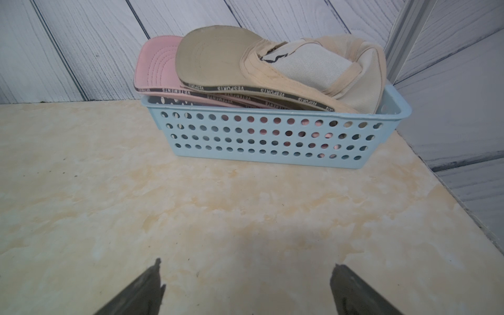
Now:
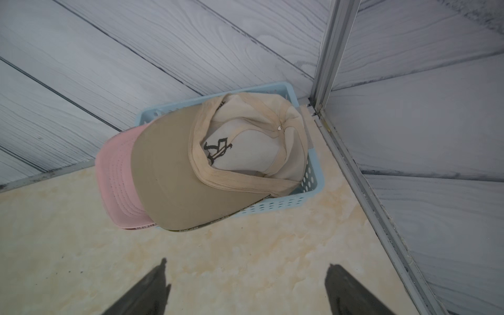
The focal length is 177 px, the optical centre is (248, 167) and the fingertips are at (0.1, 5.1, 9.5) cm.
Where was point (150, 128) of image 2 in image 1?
[207, 30]
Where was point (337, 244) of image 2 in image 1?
[412, 222]
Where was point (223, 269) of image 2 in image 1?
[244, 212]
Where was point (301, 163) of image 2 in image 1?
[374, 97]
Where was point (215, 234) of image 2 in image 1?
[241, 175]
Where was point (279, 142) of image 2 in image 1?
[352, 61]
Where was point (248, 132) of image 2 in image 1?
[314, 45]
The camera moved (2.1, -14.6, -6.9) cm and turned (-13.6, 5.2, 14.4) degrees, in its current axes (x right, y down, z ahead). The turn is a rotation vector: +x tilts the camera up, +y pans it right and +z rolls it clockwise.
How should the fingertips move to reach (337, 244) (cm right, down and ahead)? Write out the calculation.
In image 1: (412, 222)
Lens distortion: small
Without the rotation = (412, 222) rotated by (13.6, -5.2, -14.4) degrees = (385, 140)
Shift in y = 140 - 244 = -104 px
Pixels from centre = 140 - 167 = -27 px
Depth = (focal length * move down - pixels from centre * move ahead) / shift = (177 * (-14.6) - (-27) * (-6.9)) / (-104) = (-2584.2 - 186.3) / (-104) = -2770.5 / (-104) = 26.6 cm
Right of the camera: about 13.4 cm
Down from the camera: about 10.8 cm
From the fingertips = (right, down, depth) - fingertips = (13.4, 10.8, 26.6) - (0.1, 5.1, 9.5) = (13.3, 5.7, 17.1) cm
Would closing now pinch that exact spot? no
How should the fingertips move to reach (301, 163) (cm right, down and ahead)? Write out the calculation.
In image 1: (374, 97)
Lens distortion: small
Without the rotation = (374, 97) rotated by (13.6, -5.2, -14.4) degrees = (340, 17)
Shift in y = 17 - 163 = -146 px
Pixels from centre = 17 - 167 = -150 px
Depth = (focal length * move down - pixels from centre * move ahead) / shift = (177 * (-14.6) - (-150) * (-6.9)) / (-146) = (-2584.2 - 1035) / (-146) = -3619.2 / (-146) = 24.8 cm
Right of the camera = (x - centre x) * depth / focal length = (301 - 248) * 24.8 / 177 = 7.4 cm
Down from the camera = (y - centre y) * depth / focal length = (163 - 167) * 24.8 / 177 = -0.6 cm
From the fingertips = (right, down, depth) - fingertips = (7.4, -0.6, 24.8) - (0.1, 5.1, 9.5) = (7.3, -5.7, 15.3) cm
Would closing now pinch that exact spot? no
